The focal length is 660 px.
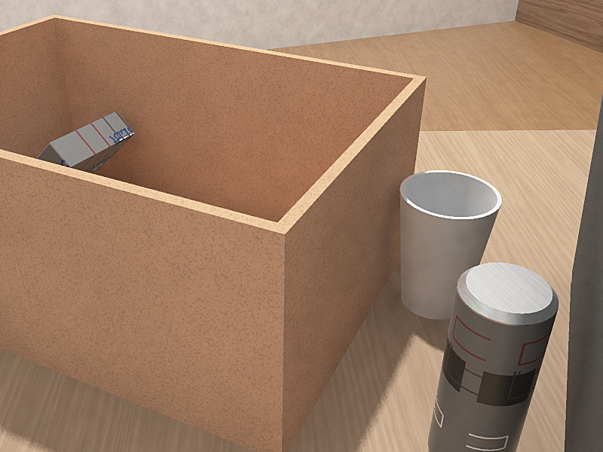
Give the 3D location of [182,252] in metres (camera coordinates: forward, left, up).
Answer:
(0.361, 0.065, -0.015)

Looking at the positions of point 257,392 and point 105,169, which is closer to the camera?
point 257,392

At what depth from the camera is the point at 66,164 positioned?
0.58 m

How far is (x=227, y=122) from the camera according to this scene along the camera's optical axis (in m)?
0.62

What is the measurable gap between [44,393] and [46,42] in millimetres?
357

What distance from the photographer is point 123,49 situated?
630 millimetres

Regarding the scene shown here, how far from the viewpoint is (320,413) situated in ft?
1.47

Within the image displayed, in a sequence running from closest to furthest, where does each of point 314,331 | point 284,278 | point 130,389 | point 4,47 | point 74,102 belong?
1. point 284,278
2. point 314,331
3. point 130,389
4. point 4,47
5. point 74,102

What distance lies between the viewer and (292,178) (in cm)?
61.9

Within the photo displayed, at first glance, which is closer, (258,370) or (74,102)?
(258,370)

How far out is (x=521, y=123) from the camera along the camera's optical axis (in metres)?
2.49

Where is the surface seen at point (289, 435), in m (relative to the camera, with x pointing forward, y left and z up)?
(0.417, 0.007, -0.133)

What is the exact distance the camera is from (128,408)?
1.470 feet

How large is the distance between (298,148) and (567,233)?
0.928ft

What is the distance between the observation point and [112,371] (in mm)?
445

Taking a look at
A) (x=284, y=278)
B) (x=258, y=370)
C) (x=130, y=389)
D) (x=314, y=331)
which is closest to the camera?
(x=284, y=278)

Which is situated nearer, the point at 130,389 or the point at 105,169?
the point at 130,389

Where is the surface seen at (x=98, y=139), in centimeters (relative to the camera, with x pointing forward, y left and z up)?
(61.3, 18.8, 8.0)

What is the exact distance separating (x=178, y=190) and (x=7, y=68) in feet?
0.64

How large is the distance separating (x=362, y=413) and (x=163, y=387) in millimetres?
135

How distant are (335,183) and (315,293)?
0.221ft

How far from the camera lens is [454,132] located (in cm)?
85.4

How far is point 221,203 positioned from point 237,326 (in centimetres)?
31.3
